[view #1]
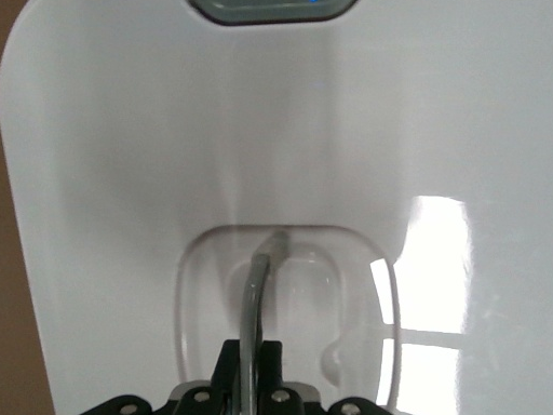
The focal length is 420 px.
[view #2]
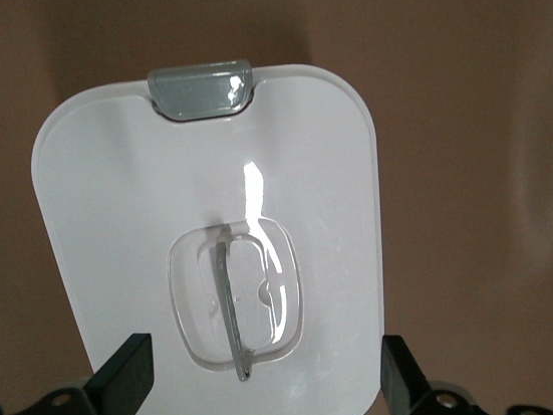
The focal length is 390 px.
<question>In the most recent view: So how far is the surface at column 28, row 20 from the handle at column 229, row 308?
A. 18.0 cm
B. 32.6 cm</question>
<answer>B.</answer>
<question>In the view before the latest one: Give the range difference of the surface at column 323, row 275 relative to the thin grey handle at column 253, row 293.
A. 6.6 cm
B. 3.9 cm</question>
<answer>A.</answer>
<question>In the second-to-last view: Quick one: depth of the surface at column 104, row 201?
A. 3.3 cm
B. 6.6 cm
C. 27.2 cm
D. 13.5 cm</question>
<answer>C.</answer>
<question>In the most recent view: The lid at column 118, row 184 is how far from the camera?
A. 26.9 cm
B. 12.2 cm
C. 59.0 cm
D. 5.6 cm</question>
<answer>A.</answer>
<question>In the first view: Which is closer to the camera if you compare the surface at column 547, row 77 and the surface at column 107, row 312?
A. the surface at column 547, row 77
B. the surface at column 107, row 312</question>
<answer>A.</answer>
